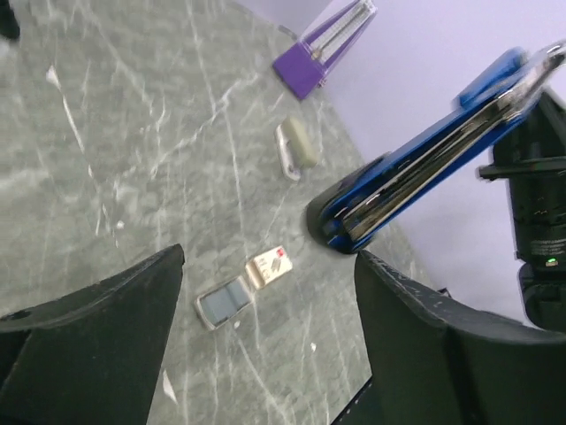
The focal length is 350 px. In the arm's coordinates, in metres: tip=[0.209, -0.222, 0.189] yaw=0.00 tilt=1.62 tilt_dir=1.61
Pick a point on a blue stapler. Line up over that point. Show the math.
Blue stapler: pixel (347, 214)
Going straight down, the gripper lands at: (107, 361)
Error right in the picture ≈ 0.016 m
Error up in the picture ≈ 0.013 m
Picture right, in the arm's axes = (cos(yaw), sin(yaw)) = (cos(0.00), sin(0.00)) = (1.000, 0.000)
Picture up, in the arm's axes = (-sin(yaw), cos(yaw)) = (0.000, 1.000)
Move = error right × picture right + error up × picture up = 0.016 × (1.000, 0.000) + 0.013 × (0.000, 1.000) = (0.016, 0.013) m
Target = tip + move = (0.209, -0.222) + (0.016, 0.013) = (0.225, -0.209) m
Length of the move = √(0.016² + 0.013²) = 0.021 m
Lined up before the move (within 0.02 m)? 0.021 ≥ 0.02, so no
